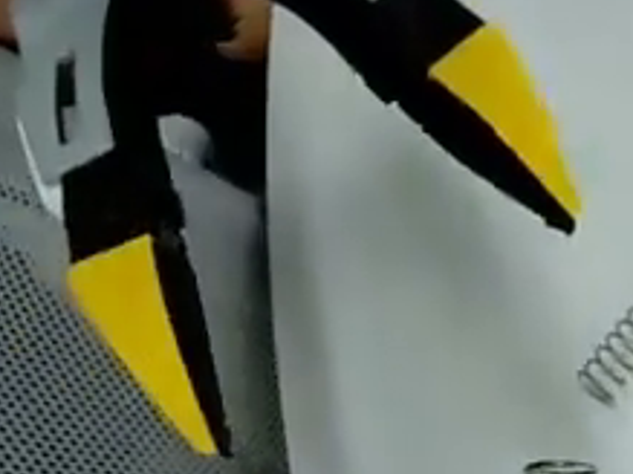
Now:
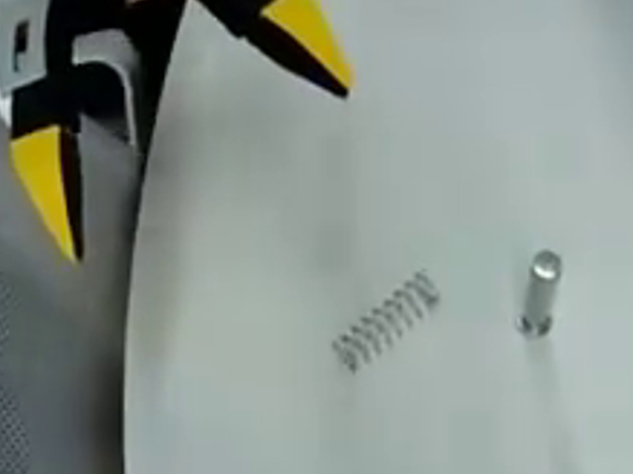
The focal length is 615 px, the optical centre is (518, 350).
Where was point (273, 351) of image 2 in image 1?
[494, 397]
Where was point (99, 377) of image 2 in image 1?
[255, 468]
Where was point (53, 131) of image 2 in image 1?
moved
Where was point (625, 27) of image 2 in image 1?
out of view
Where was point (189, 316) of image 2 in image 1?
[368, 373]
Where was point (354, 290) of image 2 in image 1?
[581, 307]
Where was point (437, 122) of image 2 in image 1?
[617, 109]
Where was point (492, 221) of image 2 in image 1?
out of view
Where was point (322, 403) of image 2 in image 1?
[576, 450]
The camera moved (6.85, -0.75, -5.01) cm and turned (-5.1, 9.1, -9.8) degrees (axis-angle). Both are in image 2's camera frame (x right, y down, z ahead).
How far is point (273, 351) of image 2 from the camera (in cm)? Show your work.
Same point in image 1: (494, 397)
Lens distortion: too large to triangulate
Estimated depth ~ 26.7 cm
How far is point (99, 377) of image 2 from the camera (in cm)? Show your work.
Same point in image 1: (255, 468)
Lens distortion: too large to triangulate
Estimated depth ~ 26.5 cm
